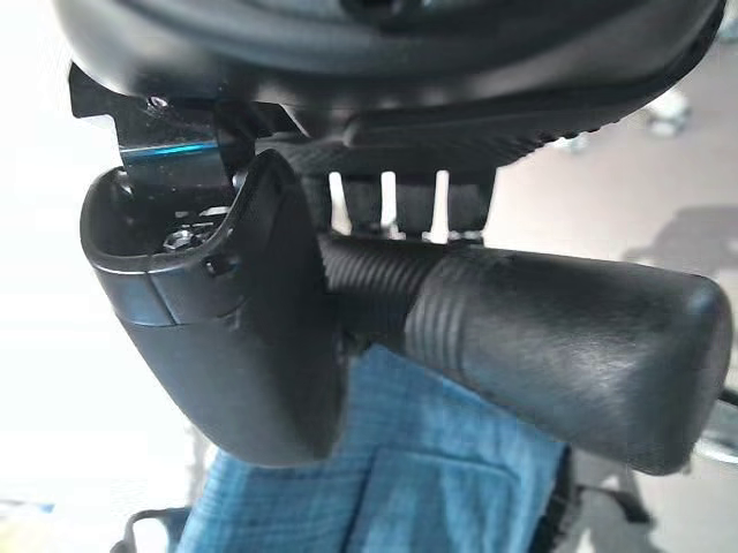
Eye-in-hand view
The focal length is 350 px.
Depth difference? point <415, 283> vs. point <162, 327>.
A) 1 centimeter
B) 2 centimeters
Answer: B
Where along the depth axis is point <190, 174>, counting from the camera?
A) 6 centimeters
B) 12 centimeters
Answer: A
Estimate how far from the lens point <136, 248> is.
A) 3 centimeters
B) 2 centimeters
C) 13 centimeters
D) 6 centimeters
Answer: D
In this picture, how far from the camera is point <554, 292>?
A) 13 centimeters
B) 7 centimeters
Answer: B
What is the depth value of point <345, 63> in cm? A rough figure will do.
Answer: 5 centimeters.
the depth at point <218, 302>?
A) 6 centimeters
B) 13 centimeters
C) 1 centimeter
D) 3 centimeters
Answer: A
